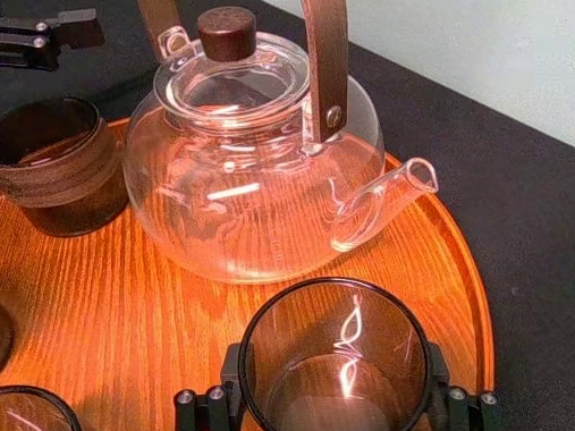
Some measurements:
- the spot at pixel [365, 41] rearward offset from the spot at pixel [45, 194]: 6.7 inches
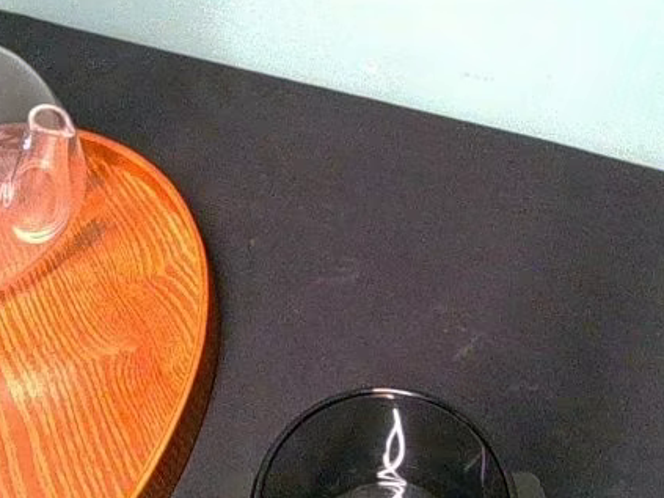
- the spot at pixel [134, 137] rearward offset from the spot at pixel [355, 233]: 3.1 inches
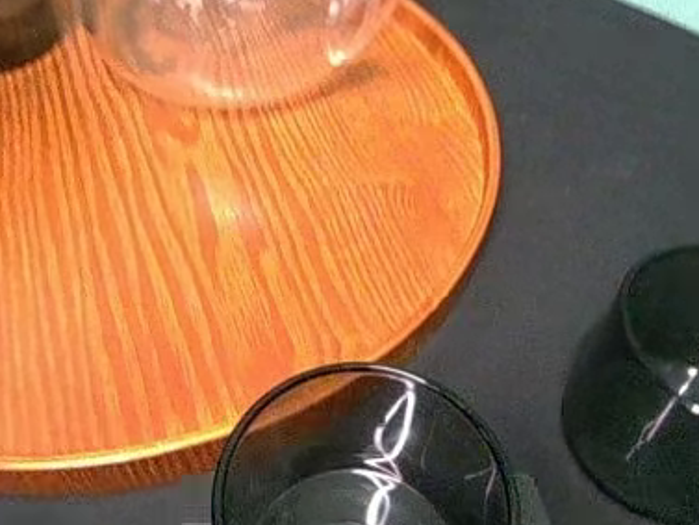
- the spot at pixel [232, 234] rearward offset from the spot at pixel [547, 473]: 2.3 inches
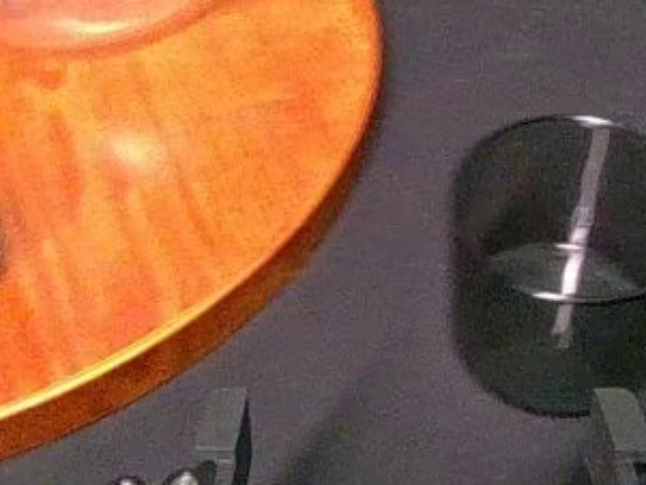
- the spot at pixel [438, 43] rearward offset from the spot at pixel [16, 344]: 2.9 inches
